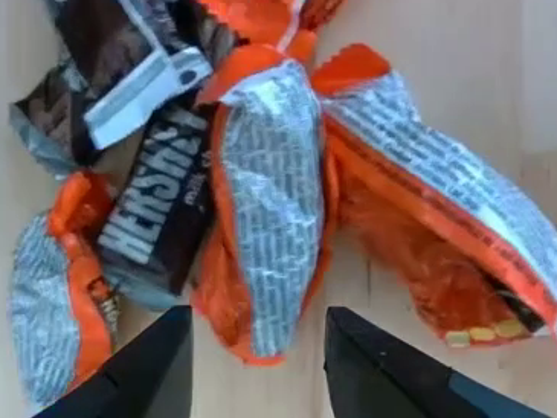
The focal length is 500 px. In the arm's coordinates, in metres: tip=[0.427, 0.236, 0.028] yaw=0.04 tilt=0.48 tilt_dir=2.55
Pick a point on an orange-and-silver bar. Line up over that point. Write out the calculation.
Orange-and-silver bar: at (264, 225)
Where the gripper would land: (276, 330)
Offset right in the picture ≈ -0.002 m
Offset up in the picture ≈ 0.024 m
Picture right, in the arm's axes = (cos(yaw), sin(yaw)) = (cos(0.04), sin(0.04)) = (0.999, 0.040)
Picture up, in the arm's axes = (-sin(yaw), cos(yaw)) = (-0.040, 0.999)
Move = offset right × picture right + offset up × picture up = -0.002 × (0.999, 0.040) + 0.024 × (-0.040, 0.999) = (-0.003, 0.024) m
Target = tip + move = (0.427, 0.236) + (-0.003, 0.024) = (0.424, 0.260) m
Length of the move = √((-0.003)² + 0.024²) = 0.024 m
Already lined up (within 0.02 m)? 0.024 ≥ 0.02, so no
